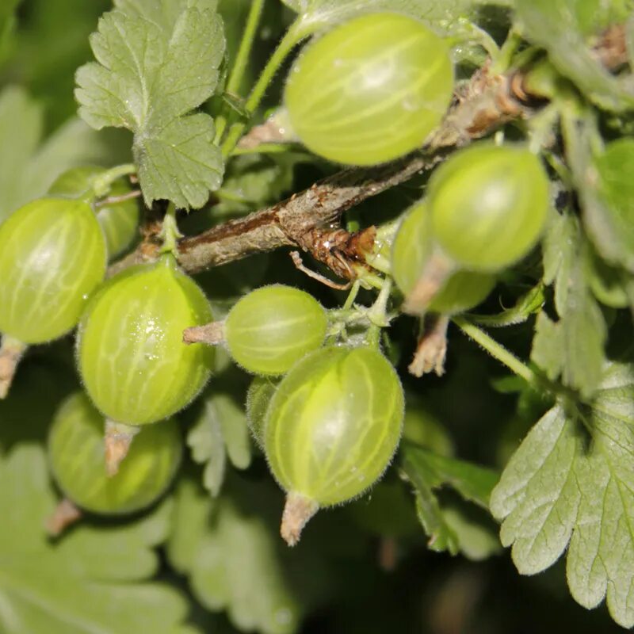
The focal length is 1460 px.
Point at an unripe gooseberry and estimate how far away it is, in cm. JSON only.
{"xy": [330, 429], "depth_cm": 14.6}
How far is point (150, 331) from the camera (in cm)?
15.5
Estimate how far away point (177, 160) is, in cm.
15.8
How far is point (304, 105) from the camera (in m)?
0.146
